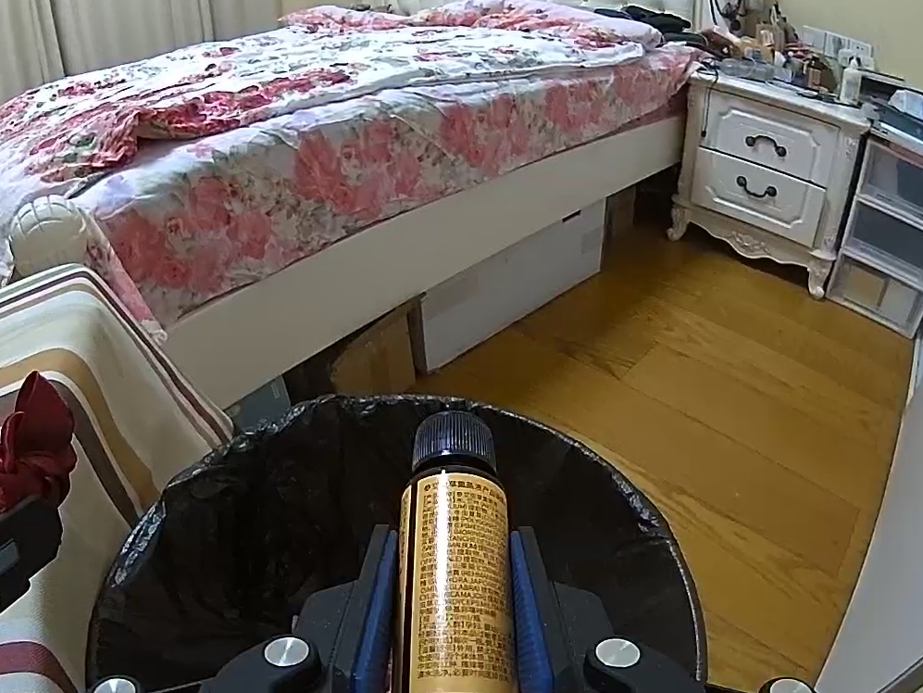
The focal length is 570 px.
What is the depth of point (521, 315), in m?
1.373
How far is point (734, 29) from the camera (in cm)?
141.6
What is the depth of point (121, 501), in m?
0.289
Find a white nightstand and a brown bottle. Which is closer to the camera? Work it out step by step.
White nightstand: pixel (769, 168), depth ~ 132.5 cm
Brown bottle: pixel (455, 640), depth ~ 9.4 cm
Compare the depths: 9.4 < 132.5
Closer to the camera: brown bottle
